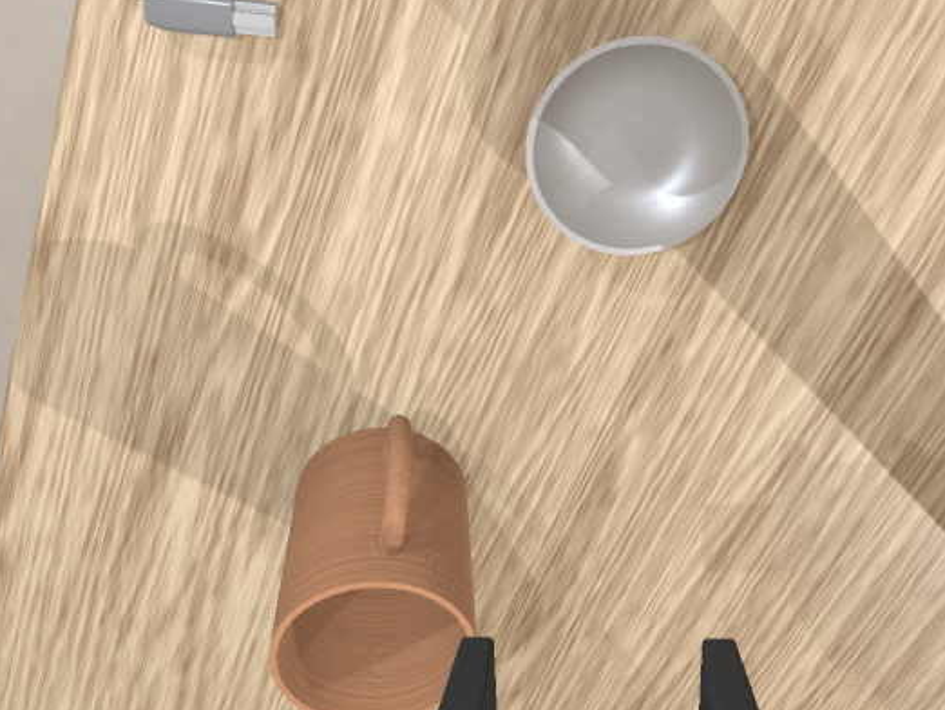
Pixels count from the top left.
To point straight at the bowl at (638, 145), the robot's hand shifts in its camera picture up.
From the end effector fingertips to the plug it is 0.314 metres.
The jaws are nearer to one of the mug and the spot at (658, 500), namely the mug.
